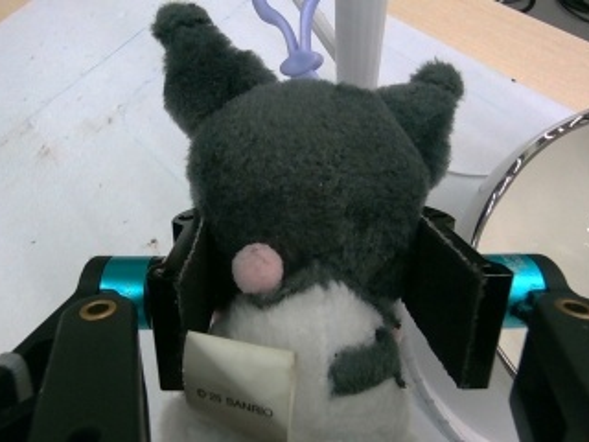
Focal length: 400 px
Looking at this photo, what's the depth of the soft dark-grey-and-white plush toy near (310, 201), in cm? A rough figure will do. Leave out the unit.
8
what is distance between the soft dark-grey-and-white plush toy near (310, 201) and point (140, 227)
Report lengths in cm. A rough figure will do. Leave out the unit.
20
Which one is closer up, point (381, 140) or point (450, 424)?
point (381, 140)
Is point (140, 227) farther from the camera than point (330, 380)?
yes
